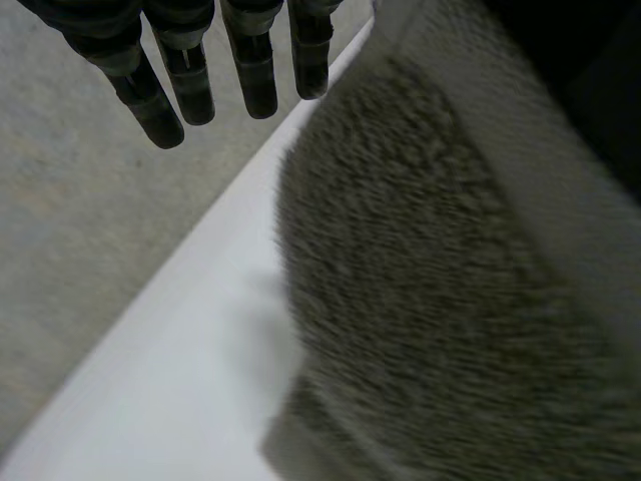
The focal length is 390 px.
1. how far is pixel [264, 360] from pixel [75, 459] in real life
Measure in meters.
0.206 meters
2. depth from camera for pixel [79, 228]
Measure in meters.
0.439 meters
3. When you look at this photo, can you tell me which of the two, pixel [150, 405] or pixel [61, 98], is positioned farther away from the camera that took it?
pixel [61, 98]
